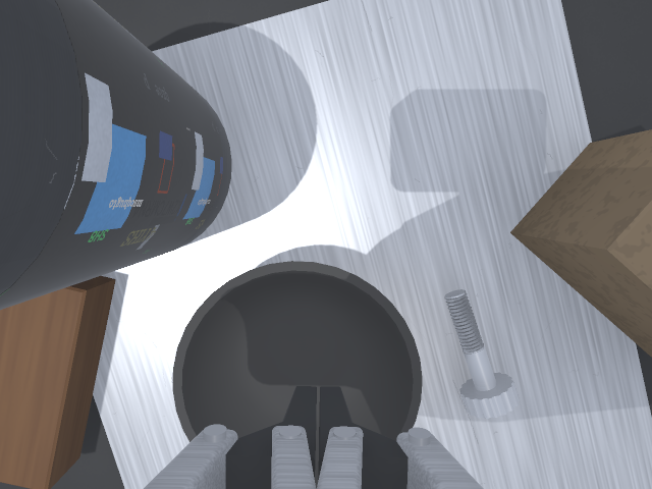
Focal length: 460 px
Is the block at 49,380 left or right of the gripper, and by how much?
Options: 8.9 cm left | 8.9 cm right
8.9 cm left
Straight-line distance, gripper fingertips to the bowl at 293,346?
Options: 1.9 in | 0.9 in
1.9 in
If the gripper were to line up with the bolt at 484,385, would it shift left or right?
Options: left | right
right
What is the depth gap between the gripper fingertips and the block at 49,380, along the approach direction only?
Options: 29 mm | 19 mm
29 mm
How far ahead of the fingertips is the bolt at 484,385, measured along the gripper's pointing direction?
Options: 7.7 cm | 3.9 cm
3.9 cm
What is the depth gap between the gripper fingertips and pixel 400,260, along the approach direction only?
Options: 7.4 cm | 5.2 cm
5.2 cm
